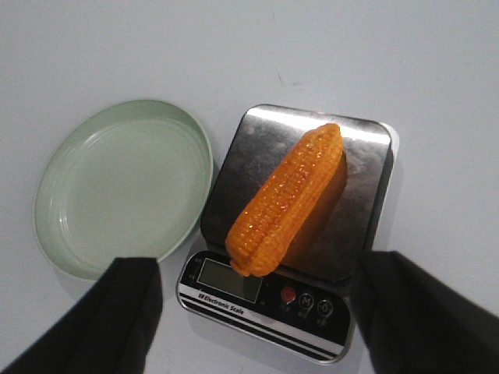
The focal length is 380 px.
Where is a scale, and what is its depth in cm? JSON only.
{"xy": [295, 308], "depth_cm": 29.5}
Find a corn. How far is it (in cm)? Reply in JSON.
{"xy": [263, 230], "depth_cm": 26.9}
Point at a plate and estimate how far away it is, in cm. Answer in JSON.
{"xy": [123, 188], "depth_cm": 40.2}
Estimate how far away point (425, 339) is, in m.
0.087
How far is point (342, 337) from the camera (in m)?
0.279
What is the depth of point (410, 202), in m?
0.328
